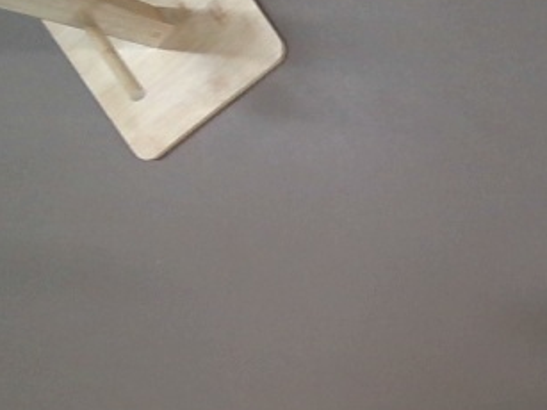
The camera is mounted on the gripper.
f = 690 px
Distance of the point at <396, 319> from the lens, in centimetres?
Answer: ~58.3 cm
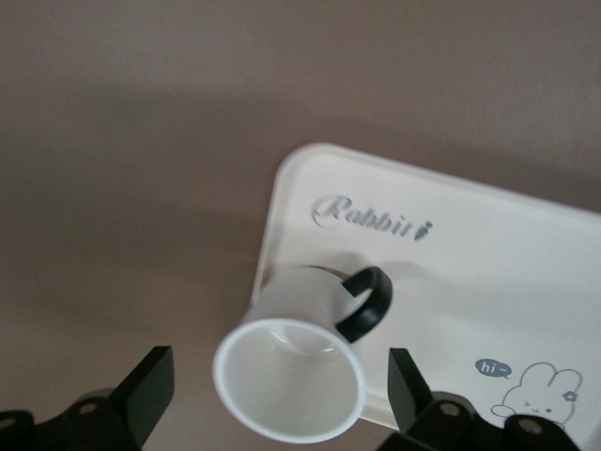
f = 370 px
Distance of the point at <234, 160> from the lens, in centimetres?
Answer: ~27.8 cm
